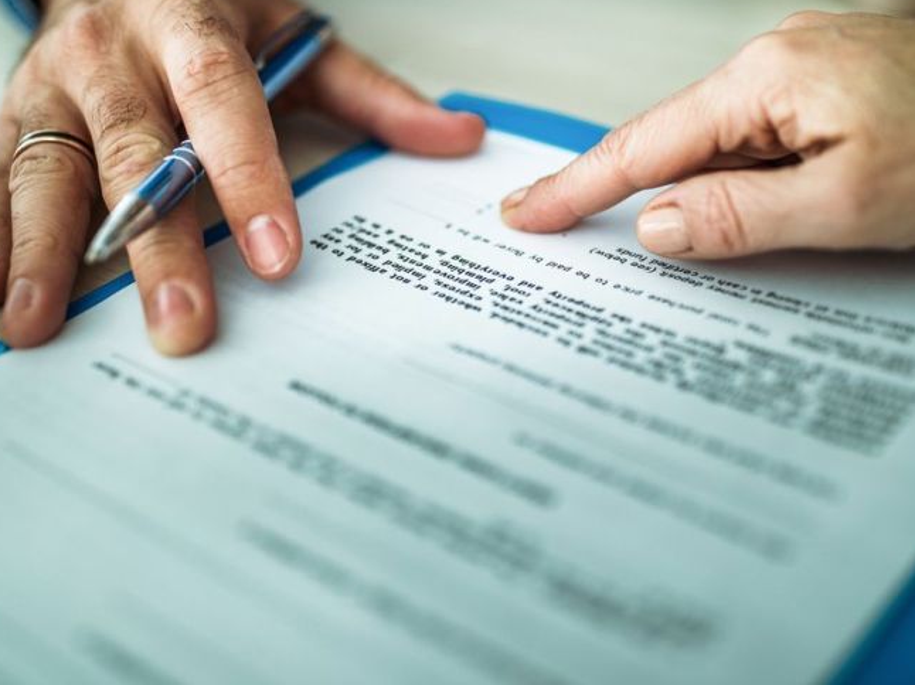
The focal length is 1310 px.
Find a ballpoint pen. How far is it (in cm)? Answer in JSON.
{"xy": [186, 162], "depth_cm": 44.5}
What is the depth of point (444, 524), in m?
0.336
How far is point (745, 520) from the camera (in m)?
0.332
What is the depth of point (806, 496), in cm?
33.7
